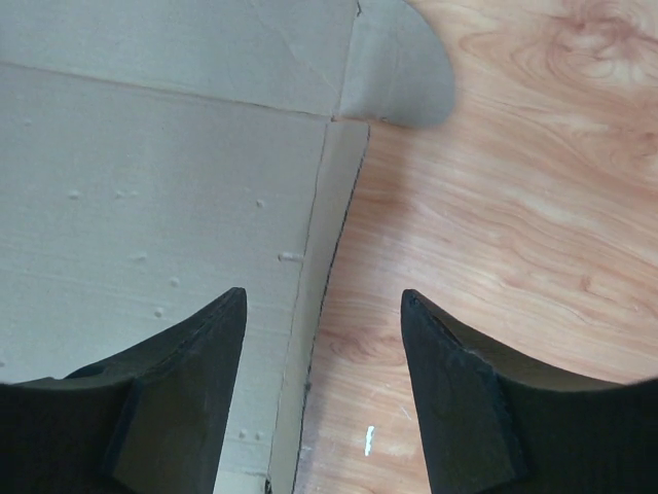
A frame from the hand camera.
Find the left/right offset of the cardboard located at (179,165) relative to the tips of the gripper. Reply in plain English.
Something like 6.9 cm left.
Guess how far the cardboard located at (179,165) is from the lens. Reply in plain English.
Roughly 20.5 cm.
